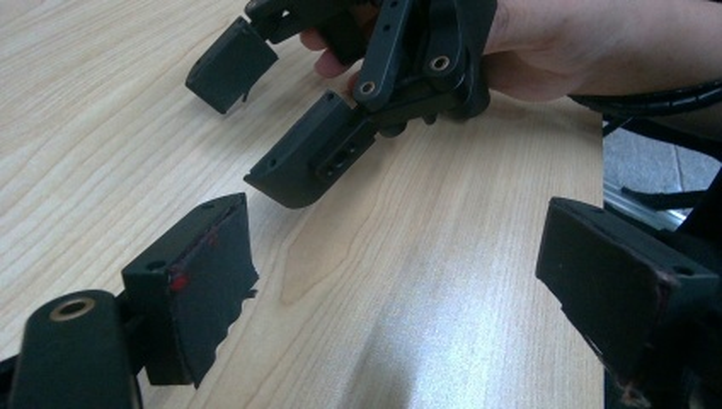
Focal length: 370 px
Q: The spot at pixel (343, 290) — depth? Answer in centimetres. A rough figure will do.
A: 15
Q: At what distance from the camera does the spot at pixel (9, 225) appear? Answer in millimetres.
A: 135
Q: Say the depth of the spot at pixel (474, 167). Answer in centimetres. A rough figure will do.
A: 20
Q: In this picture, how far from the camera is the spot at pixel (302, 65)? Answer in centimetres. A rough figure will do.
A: 23
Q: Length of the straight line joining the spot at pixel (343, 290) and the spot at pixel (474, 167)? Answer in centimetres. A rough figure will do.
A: 11
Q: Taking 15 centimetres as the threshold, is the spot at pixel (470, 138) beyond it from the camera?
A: yes
